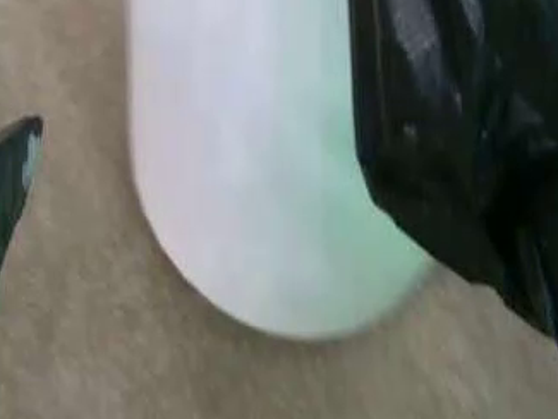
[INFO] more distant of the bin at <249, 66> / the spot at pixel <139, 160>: the spot at pixel <139, 160>
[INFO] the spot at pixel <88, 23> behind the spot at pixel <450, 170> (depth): 0.30 m
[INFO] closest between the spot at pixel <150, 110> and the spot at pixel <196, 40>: the spot at pixel <196, 40>
